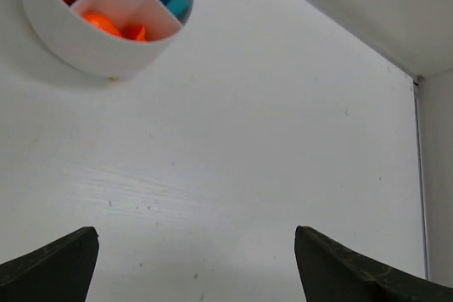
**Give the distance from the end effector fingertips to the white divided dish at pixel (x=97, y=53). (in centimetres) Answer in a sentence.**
Measured at the fingertips, my distance to the white divided dish at pixel (x=97, y=53) is 22.6 centimetres.

